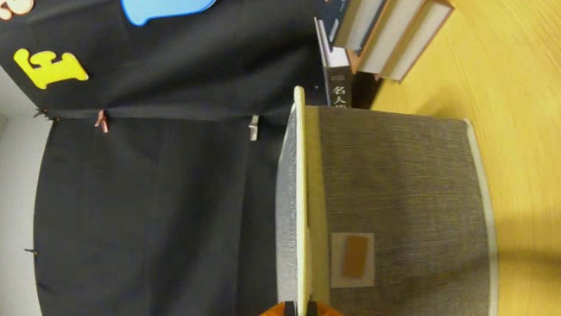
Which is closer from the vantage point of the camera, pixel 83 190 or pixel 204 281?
pixel 204 281

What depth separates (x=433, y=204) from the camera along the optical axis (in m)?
0.190

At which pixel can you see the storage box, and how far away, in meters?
(407,227), 0.180 meters

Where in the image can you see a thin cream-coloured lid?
(301, 211)

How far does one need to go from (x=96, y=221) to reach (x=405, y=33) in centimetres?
130.4

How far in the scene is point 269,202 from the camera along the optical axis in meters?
1.051

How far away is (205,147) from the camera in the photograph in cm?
116.5

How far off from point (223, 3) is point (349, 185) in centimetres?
73.5

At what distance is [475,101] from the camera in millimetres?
238

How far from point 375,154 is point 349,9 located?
0.637ft

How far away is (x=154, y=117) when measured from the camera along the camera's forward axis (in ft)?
4.074

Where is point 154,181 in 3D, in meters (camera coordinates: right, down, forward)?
(-0.534, 0.102, 1.107)

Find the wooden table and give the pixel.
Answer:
(546,81)

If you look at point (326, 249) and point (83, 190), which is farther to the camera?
point (83, 190)

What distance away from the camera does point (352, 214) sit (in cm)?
17.9

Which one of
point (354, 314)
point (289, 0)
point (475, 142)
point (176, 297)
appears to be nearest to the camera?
point (354, 314)

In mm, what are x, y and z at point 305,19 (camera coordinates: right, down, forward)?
(59, -451, 710)

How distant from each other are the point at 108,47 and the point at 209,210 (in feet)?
2.672

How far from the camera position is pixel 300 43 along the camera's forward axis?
0.811 metres

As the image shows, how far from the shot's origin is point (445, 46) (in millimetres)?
279
